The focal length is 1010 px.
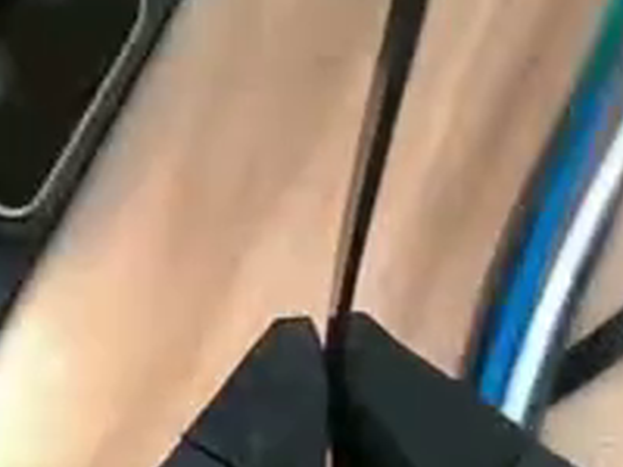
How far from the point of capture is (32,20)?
0.422 feet

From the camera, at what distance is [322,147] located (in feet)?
0.475

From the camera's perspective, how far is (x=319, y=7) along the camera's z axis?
155 mm

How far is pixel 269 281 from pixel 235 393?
0.054 meters

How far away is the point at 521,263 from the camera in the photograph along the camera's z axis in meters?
0.130

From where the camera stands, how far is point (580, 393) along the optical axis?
123 millimetres

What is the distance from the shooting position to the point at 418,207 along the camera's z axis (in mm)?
138

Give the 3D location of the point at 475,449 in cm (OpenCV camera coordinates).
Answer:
(1.2, 1.6, 7.6)

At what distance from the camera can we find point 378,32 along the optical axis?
151 millimetres

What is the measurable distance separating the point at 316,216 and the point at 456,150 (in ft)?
0.069

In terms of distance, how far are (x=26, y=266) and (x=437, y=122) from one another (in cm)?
6.3

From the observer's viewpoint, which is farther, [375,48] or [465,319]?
[375,48]

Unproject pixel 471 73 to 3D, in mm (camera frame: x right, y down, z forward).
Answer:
(22, -23, 144)

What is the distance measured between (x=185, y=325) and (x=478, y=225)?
4.1cm

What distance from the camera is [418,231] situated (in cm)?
13.6

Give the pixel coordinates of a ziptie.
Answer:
(384, 110)
